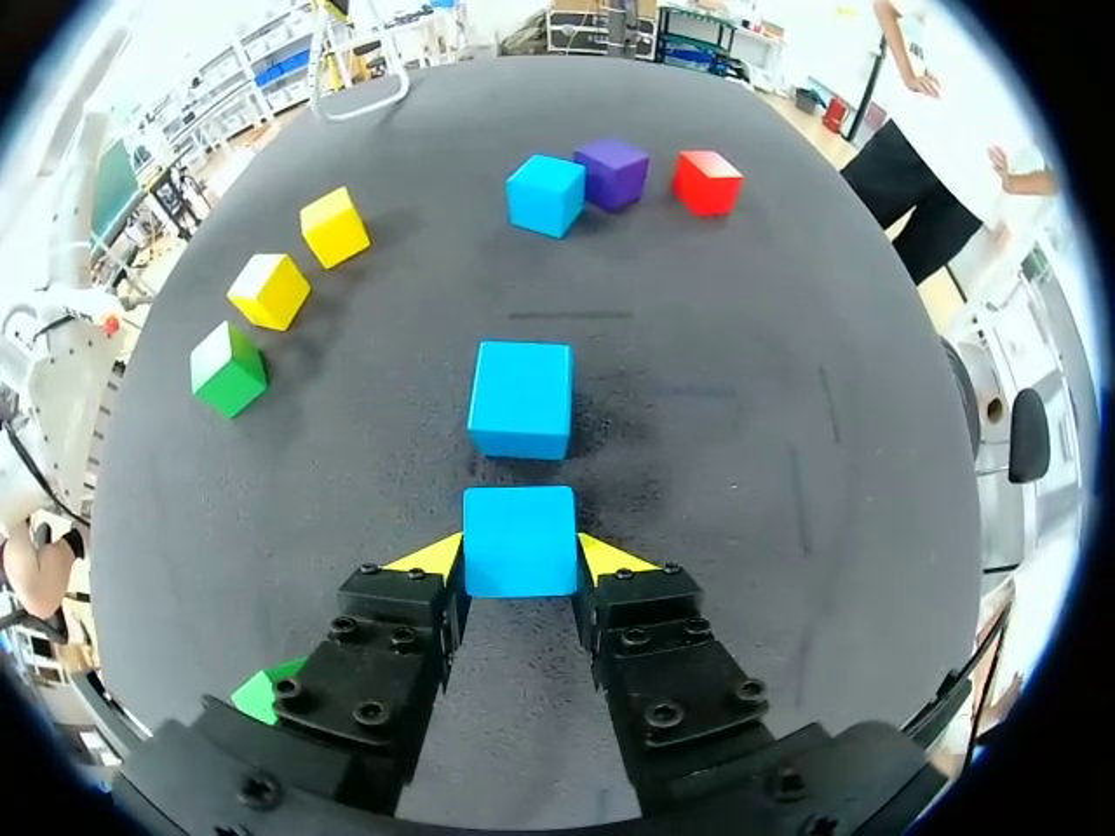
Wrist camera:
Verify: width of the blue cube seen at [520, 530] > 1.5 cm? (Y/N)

Y.

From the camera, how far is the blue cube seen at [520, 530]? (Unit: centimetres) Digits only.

9.3

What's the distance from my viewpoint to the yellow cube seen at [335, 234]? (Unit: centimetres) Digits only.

16.2

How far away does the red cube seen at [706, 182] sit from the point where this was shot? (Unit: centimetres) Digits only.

16.0

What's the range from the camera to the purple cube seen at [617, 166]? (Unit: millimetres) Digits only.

157

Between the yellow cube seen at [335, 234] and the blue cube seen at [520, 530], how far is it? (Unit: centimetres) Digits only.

17.5

